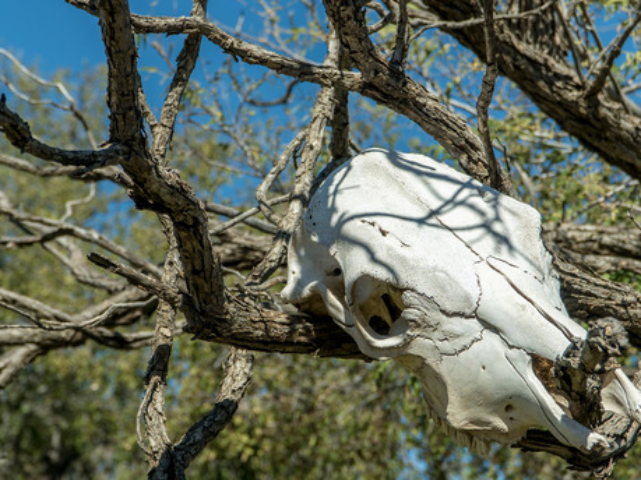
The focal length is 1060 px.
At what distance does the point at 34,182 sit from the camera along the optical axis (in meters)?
18.5

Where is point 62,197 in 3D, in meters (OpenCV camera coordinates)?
(-4.31, -0.71, 17.67)

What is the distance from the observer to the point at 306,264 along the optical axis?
3543 mm

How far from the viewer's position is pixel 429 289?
3165 millimetres

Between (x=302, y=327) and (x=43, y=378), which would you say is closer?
(x=302, y=327)

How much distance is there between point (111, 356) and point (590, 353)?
40.2 ft

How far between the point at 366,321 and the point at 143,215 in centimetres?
1312

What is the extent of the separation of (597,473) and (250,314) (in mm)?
1172

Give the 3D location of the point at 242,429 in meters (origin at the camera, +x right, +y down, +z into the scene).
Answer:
(-0.63, 1.53, 8.57)

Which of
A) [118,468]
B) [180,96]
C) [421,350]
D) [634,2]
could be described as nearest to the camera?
[421,350]

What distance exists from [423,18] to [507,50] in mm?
431

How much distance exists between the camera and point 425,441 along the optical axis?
807 cm

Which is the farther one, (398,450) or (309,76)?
(398,450)

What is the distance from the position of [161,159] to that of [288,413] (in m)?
5.53

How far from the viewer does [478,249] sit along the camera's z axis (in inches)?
129

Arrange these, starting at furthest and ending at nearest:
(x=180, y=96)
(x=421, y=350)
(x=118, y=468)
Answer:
(x=118, y=468) → (x=180, y=96) → (x=421, y=350)

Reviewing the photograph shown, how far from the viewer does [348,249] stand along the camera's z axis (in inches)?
130

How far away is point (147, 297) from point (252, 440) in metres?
3.47

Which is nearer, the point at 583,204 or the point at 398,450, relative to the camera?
the point at 583,204

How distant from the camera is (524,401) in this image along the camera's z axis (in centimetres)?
306

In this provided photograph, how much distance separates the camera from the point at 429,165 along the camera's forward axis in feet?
11.8

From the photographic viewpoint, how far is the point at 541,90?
501cm

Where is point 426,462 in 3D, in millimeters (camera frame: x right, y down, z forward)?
(868, 1822, 8724)
